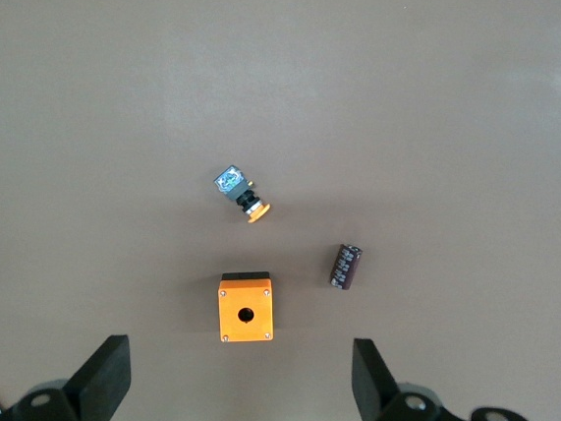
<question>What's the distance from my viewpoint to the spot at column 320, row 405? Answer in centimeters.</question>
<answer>62.4 cm</answer>
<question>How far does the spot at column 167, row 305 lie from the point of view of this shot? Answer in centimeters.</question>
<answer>57.3 cm</answer>
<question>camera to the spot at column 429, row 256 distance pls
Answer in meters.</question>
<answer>0.587 m</answer>
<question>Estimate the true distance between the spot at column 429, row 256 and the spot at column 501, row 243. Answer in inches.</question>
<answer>4.5 in</answer>
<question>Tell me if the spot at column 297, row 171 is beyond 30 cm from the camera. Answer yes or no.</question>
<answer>Yes</answer>
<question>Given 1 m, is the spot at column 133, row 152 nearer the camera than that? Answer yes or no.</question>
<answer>Yes</answer>
